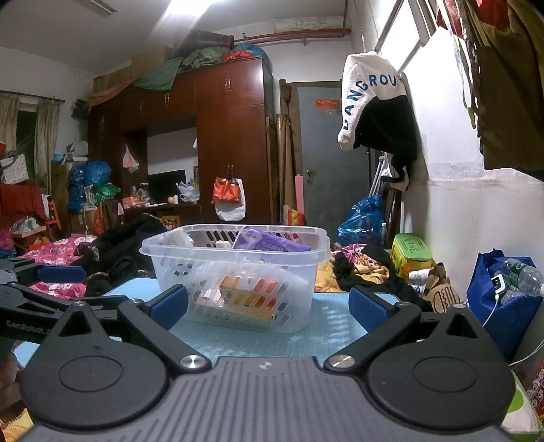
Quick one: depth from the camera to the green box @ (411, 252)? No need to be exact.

about 108 centimeters

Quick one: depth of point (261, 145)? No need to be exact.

about 247 centimeters

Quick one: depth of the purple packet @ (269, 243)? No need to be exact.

about 39 centimeters

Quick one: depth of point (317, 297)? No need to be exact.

about 46 centimeters

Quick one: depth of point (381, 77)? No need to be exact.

about 119 centimeters

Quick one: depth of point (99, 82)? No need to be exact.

about 271 centimeters

